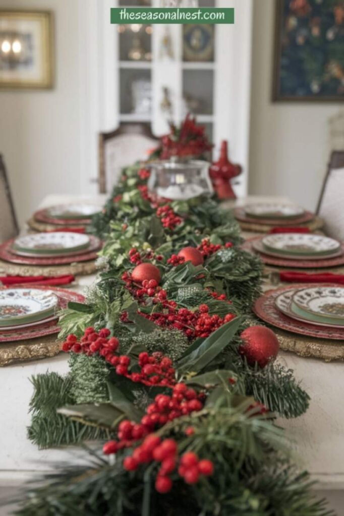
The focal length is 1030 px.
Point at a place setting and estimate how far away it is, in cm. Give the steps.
Position in the image: (275, 216)
Endpoints: (234, 214), (322, 220)
Size in the image = sqrt((322 - 234)^2 + (220 - 214)^2) = 88 px
Physical size ≈ 30.5 cm
Depth = focal length * physical size / size in the image = 1030 * 30.5 / 88 = 357.0 cm
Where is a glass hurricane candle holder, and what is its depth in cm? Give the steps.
Position in the image: (180, 179)
Endpoints: (150, 178), (211, 181)
Size in the image = sqrt((211 - 150)^2 + (181 - 178)^2) = 61 px
Physical size ≈ 19.2 cm
Depth = focal length * physical size / size in the image = 1030 * 19.2 / 61 = 324.2 cm
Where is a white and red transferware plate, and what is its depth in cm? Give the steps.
Position in the image: (293, 257)
Endpoints: (252, 246), (341, 255)
Size in the image = sqrt((341 - 252)^2 + (255 - 246)^2) = 89 px
Physical size ≈ 26.3 cm
Depth = focal length * physical size / size in the image = 1030 * 26.3 / 89 = 304.4 cm
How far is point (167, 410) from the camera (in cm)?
190.6
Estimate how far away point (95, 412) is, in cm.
192.5
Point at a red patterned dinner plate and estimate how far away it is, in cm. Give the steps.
Position in the image: (272, 221)
Endpoints: (234, 215), (311, 219)
Size in the image = sqrt((311 - 234)^2 + (219 - 215)^2) = 77 px
Physical size ≈ 26.8 cm
Depth = focal length * physical size / size in the image = 1030 * 26.8 / 77 = 358.5 cm
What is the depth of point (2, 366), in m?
2.289
